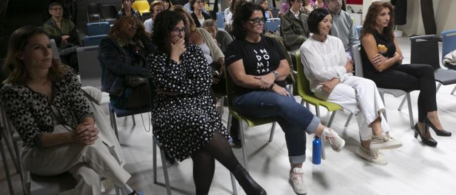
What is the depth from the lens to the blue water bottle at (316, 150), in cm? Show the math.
Opposite edges: (317, 136), (317, 164)
True size across the line of sight: about 19.2 cm
Size in pixels = 164 - 136 = 28 px
Focal length: about 380 px
Depth = focal length * true size / size in pixels = 380 * 19.2 / 28 = 260.6 cm
